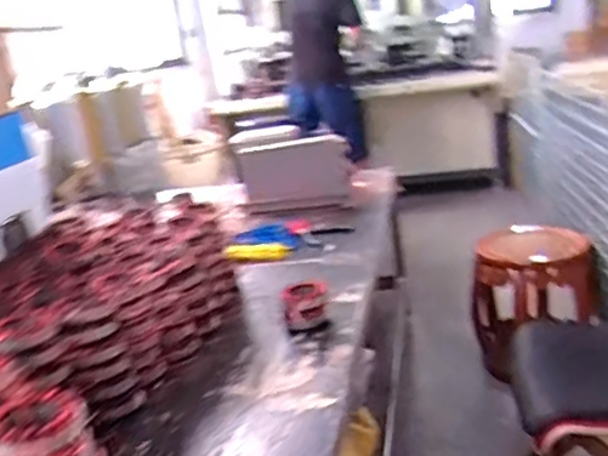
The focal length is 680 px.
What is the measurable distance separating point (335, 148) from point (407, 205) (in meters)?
0.89

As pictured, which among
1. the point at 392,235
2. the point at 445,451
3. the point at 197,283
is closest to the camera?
the point at 197,283

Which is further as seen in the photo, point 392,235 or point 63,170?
point 63,170

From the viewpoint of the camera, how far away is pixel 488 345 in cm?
204.4

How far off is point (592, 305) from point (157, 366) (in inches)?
45.24

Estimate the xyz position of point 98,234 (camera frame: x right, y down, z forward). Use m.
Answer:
(-0.396, 0.013, 1.334)

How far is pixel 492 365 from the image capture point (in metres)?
1.98

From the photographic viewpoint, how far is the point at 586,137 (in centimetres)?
170.1

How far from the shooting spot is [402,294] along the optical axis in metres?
2.18

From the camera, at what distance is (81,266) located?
1134 mm

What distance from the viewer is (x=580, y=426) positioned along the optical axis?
1076 mm

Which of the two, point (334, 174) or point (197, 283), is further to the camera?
point (334, 174)

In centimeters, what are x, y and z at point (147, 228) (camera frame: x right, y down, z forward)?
(-31.1, 0.1, 137.0)

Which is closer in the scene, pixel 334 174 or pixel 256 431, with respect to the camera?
pixel 256 431

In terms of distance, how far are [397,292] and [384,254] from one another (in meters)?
0.13

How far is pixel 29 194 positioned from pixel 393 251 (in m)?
1.21

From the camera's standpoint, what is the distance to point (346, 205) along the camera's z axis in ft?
6.33

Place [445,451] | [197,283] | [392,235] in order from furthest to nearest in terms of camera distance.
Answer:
[392,235]
[445,451]
[197,283]

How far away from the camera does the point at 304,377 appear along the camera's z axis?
1.01 metres

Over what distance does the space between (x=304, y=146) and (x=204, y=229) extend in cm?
64.5

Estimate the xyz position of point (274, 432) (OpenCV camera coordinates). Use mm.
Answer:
(-38, 268, 895)

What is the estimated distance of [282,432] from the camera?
0.89 metres

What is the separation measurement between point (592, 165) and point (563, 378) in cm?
59.5
